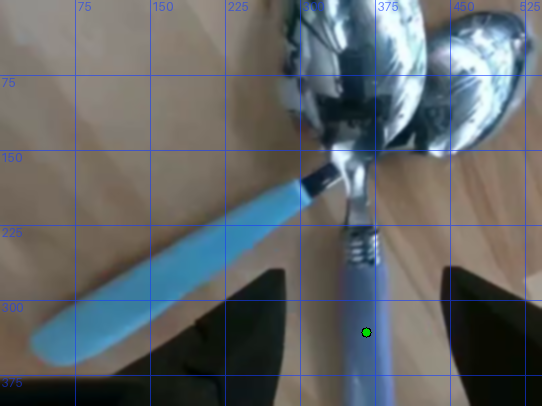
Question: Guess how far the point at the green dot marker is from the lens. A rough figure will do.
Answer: 14 centimetres from the camera.

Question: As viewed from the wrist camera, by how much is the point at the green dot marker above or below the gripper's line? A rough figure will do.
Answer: The point at the green dot marker is 3 centimetres down.

